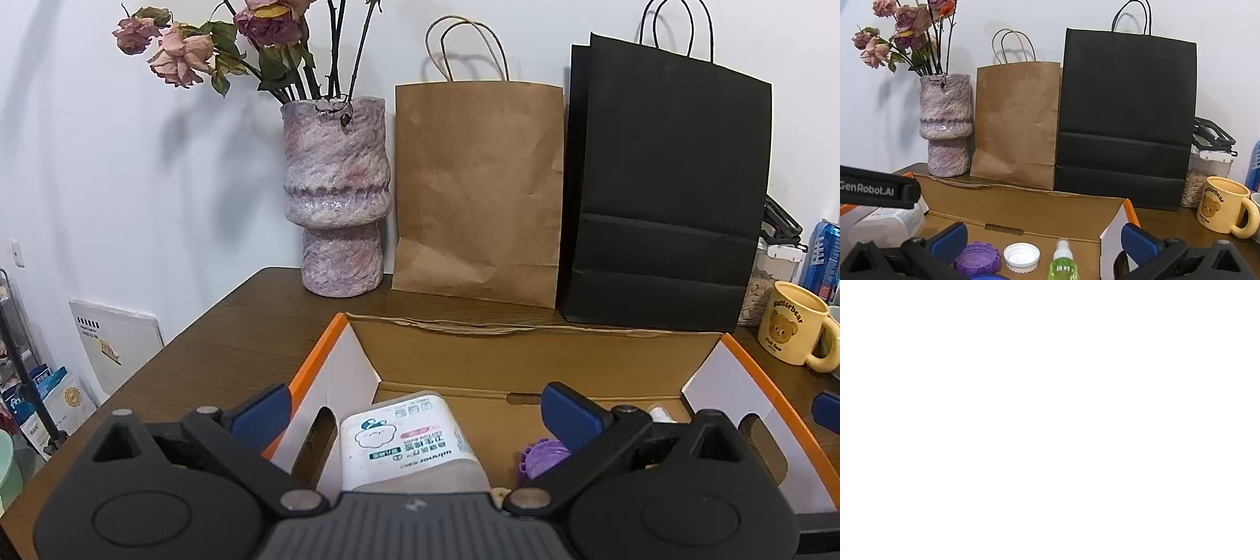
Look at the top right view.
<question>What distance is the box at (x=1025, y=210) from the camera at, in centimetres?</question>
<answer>About 32.3 centimetres.</answer>
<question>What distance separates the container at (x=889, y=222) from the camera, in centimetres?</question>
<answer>It's 19.4 centimetres away.</answer>
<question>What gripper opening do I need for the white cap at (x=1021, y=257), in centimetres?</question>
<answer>4.1 centimetres or so.</answer>
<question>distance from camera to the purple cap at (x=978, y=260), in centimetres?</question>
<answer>It's 23.6 centimetres away.</answer>
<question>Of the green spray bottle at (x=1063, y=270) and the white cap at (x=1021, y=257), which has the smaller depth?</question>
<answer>That would be the green spray bottle.</answer>
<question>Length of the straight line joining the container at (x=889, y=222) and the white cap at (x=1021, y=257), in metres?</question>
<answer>Around 0.151 metres.</answer>
